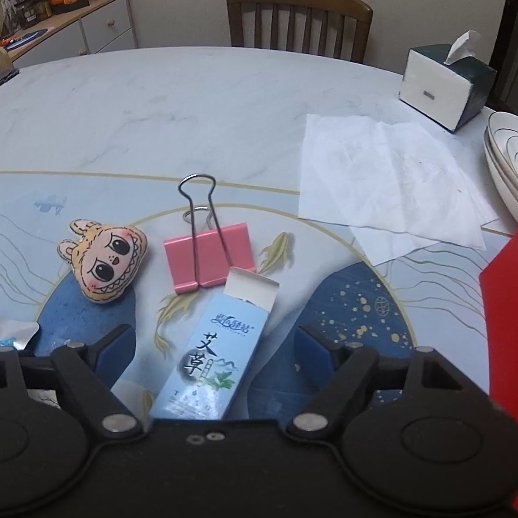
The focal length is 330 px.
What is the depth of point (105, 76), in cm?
40.3
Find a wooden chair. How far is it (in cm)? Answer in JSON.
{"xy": [297, 18], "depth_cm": 82.1}
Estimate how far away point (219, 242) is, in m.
0.19
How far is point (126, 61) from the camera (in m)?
0.43
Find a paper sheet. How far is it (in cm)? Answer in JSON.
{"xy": [389, 175], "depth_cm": 24.3}
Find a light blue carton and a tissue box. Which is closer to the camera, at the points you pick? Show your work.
Light blue carton: at (219, 357), depth: about 14.4 cm
Tissue box: at (445, 83), depth: about 25.7 cm
Comparison: 14.4 < 25.7
Answer: light blue carton
